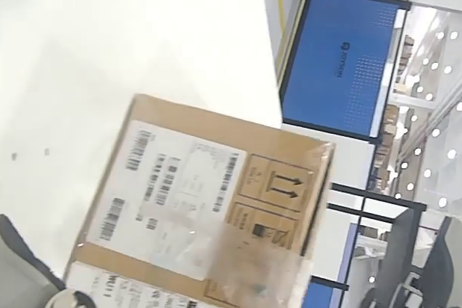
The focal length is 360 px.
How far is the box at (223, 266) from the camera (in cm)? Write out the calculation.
Real size ≈ 17.0 cm
Edges: (87, 216), (301, 296)
Size in the image = sqrt((301 - 87)^2 + (296 - 216)^2) = 228 px
Distance from the camera = focal length * real size / size in the image = 360 * 17.0 / 228 = 26.8 cm
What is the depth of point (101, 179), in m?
0.272
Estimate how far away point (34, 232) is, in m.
0.220
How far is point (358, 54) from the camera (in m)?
3.555
